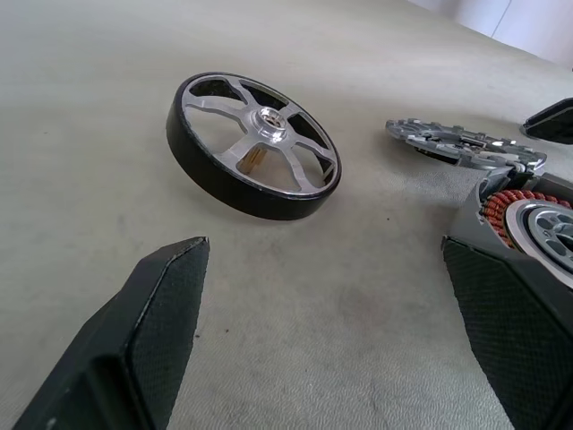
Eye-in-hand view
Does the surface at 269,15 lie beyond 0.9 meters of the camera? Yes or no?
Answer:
no
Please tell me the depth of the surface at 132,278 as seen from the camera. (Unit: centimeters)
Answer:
7.2 centimeters
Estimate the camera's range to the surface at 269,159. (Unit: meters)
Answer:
0.191 meters
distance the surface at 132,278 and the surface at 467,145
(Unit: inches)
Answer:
8.4 inches
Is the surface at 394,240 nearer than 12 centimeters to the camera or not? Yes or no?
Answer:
no
